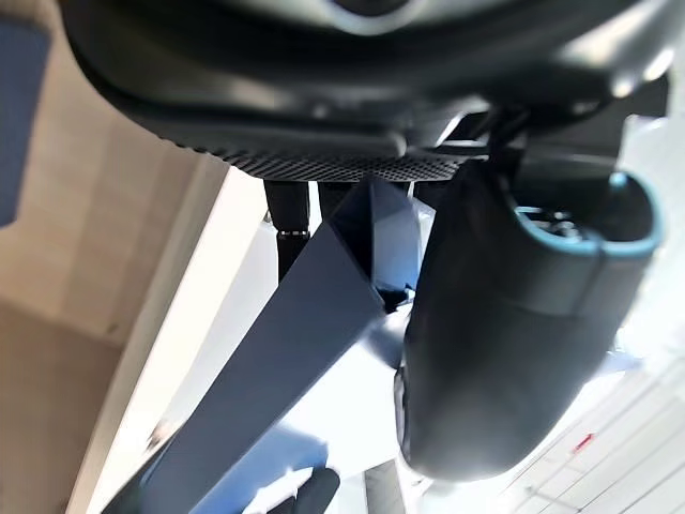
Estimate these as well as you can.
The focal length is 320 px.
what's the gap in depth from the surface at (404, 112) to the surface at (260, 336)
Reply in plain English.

Looks like 0.059 meters.

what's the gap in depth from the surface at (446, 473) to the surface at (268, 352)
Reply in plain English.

Looks like 0.037 meters.

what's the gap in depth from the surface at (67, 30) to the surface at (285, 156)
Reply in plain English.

Looks like 0.023 meters.

